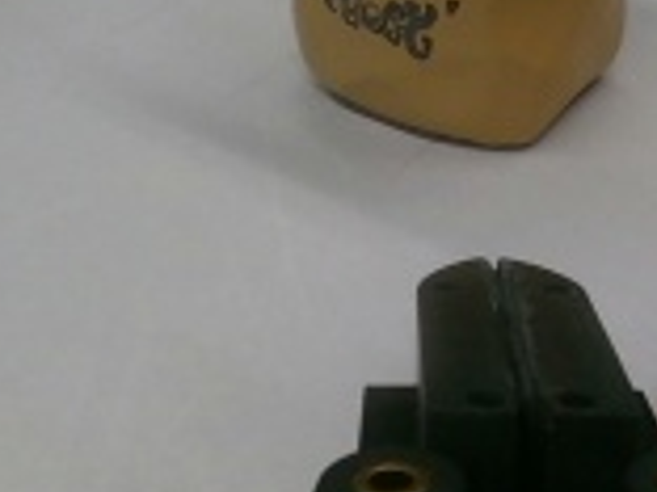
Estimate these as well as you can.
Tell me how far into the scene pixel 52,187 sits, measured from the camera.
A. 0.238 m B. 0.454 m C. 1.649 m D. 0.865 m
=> A
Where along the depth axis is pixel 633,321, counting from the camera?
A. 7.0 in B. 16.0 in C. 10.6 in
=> A
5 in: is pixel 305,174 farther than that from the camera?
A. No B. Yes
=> B
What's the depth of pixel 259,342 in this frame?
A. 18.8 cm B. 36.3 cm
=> A
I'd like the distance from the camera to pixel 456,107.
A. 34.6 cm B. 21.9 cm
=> B
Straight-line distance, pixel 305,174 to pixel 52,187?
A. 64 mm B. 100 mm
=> A
